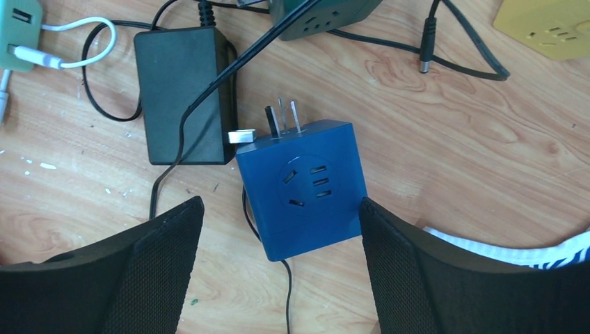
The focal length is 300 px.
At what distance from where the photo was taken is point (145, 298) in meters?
0.092

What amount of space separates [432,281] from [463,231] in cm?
18.9

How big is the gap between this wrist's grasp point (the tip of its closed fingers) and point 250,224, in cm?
6.8

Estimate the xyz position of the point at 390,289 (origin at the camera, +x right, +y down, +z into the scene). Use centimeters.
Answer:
(3.3, 4.2, 10.0)

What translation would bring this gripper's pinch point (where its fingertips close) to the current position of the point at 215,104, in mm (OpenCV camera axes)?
(-35, -52, 12)

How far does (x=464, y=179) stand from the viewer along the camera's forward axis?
221 millimetres

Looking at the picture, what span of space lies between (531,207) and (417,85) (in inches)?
5.42

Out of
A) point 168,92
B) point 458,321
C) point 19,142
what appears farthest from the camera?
point 19,142

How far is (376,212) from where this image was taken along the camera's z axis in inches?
4.70

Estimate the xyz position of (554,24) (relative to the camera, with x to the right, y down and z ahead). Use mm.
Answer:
(154, -83, 174)

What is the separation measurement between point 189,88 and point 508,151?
0.743ft

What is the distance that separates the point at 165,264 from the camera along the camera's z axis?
4.14 inches

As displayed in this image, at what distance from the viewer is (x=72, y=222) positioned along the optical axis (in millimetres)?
196

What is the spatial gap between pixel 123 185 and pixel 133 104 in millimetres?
53

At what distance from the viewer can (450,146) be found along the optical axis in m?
0.215

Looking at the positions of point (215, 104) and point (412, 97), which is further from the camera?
point (412, 97)

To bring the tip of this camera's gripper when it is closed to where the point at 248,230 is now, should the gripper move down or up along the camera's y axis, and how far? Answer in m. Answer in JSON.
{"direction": "down", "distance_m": 0.026}

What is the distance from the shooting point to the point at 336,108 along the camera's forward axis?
0.660ft

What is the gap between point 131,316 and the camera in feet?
0.276

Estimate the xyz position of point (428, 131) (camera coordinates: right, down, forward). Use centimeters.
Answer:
(9.7, -2.4, 21.1)

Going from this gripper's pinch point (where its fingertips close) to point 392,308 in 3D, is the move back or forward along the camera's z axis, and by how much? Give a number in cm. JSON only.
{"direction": "back", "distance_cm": 5.1}

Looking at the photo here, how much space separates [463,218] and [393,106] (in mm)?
104

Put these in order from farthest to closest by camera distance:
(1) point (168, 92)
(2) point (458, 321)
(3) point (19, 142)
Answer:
(3) point (19, 142) > (1) point (168, 92) > (2) point (458, 321)

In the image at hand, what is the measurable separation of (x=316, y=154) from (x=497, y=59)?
161mm

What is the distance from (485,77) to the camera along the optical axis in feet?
0.680

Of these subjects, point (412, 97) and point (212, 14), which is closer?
point (212, 14)
